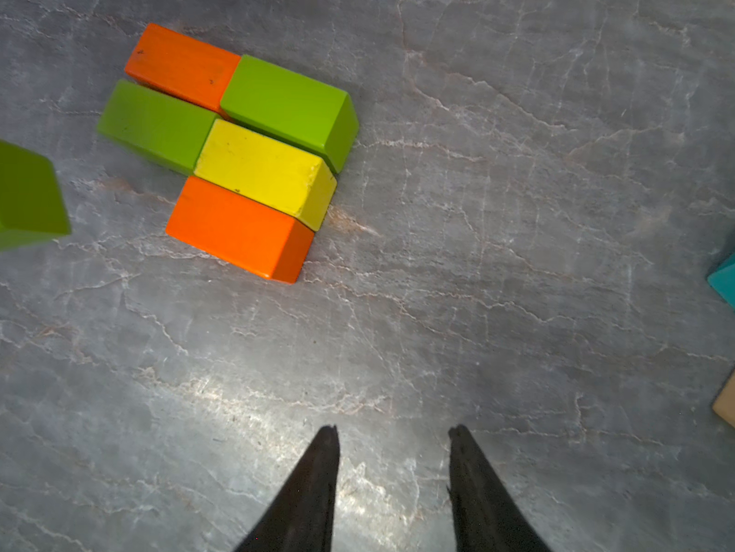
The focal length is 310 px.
Identify whether the orange corner brick near (244, 232) is left or right of the gripper in the image.
A) right
B) left
Answer: B
Identify whether the green rectangular wooden brick near (152, 122) is left or right of the gripper in the image.
A) right
B) left
Answer: B
gripper pushed 6.2cm where it points... still short of the green rectangular wooden brick near (152, 122)?
A) No
B) Yes
Answer: B
Ignoring left-right and up-down, how far ahead of the fingers along the approach axis is the orange corner brick near (244, 232)?
A) 12.6cm
B) 7.6cm
Answer: B
What vertical correction in the tool frame aligns the tool tip with the orange corner brick near (244, 232)?
A) down 3.7cm
B) up 3.7cm
Answer: B
